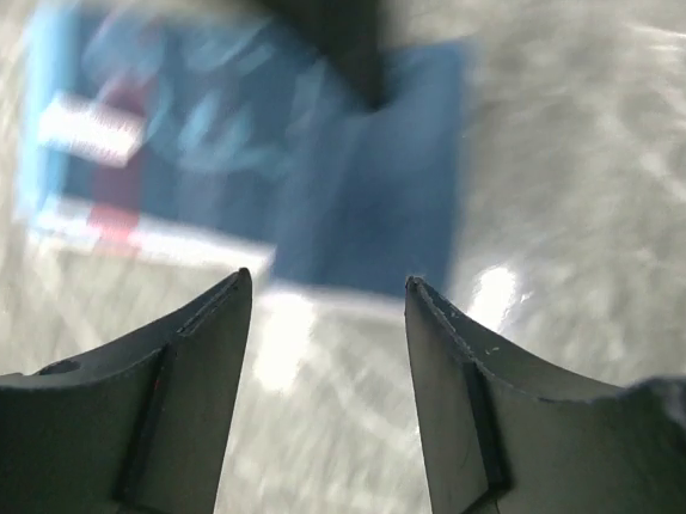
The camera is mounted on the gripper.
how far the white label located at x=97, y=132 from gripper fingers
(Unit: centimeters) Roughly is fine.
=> 20
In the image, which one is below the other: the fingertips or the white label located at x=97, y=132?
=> the fingertips
